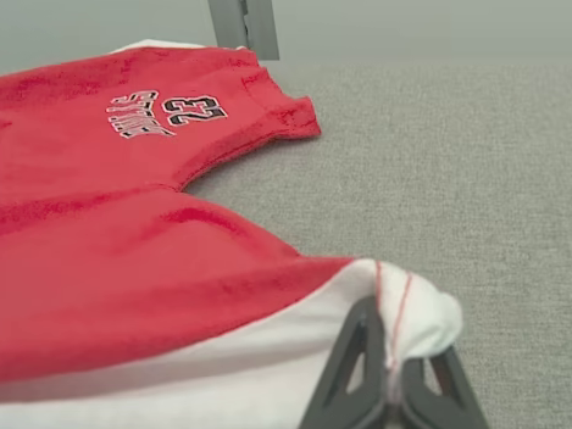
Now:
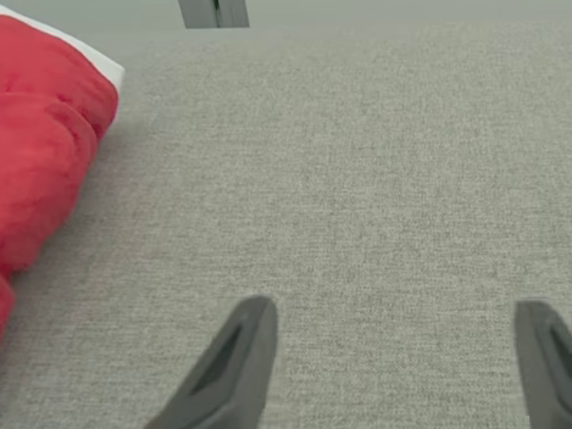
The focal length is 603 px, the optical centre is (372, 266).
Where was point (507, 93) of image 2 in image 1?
[517, 116]
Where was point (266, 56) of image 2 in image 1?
[305, 83]
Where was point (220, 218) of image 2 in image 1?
[273, 212]
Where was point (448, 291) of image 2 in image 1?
[465, 272]
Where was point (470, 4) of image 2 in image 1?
[483, 42]
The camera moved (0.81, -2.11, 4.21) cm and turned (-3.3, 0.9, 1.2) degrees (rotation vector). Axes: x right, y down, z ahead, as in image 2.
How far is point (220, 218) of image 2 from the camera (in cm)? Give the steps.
Same point in image 1: (273, 212)
Lens distortion: small
With the camera's turn undone = (273, 212) rotated by (3.3, -0.9, -1.2) degrees = (261, 179)
Disparity in x = 261 - 220 = 41 px
Pixels from centre = 261 - 372 = -111 px
Depth = (focal length * move right - pixels from centre * move ahead) / disparity = (603 * 0.81 - (-111) * 4.21) / 41 = (488.43 - (-467.31)) / 41 = 955.74 / 41 = 23.3 cm
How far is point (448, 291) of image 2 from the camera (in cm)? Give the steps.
Same point in image 1: (465, 272)
Lens distortion: small
With the camera's turn undone = (465, 272) rotated by (3.3, -0.9, -1.2) degrees = (455, 235)
Disparity in y = 235 - 291 = -56 px
Pixels from centre = 235 - 266 = -31 px
Depth = (focal length * move down - pixels from centre * move ahead) / disparity = (603 * (-2.11) - (-31) * 4.21) / (-56) = (-1272.33 - (-130.51)) / (-56) = -1141.82 / (-56) = 20.4 cm
